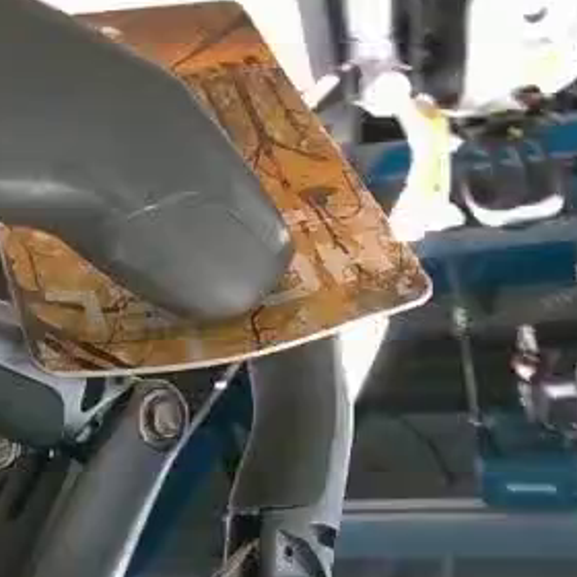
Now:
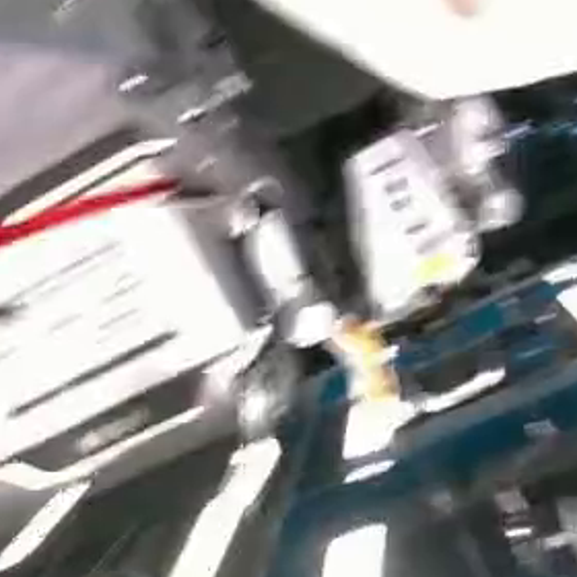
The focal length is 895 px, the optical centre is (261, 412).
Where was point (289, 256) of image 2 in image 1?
[386, 7]
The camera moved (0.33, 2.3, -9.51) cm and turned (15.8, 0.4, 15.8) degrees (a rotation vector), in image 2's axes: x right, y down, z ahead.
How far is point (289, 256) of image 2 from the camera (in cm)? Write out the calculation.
In image 1: (386, 7)
Lens distortion: small
Corrected for the turn = (386, 7) rotated by (-15.8, -0.4, -15.8) degrees = (296, 259)
Shift in x = 296 − 289 = 7 px, too small to triangulate
Depth ≈ 196.3 cm
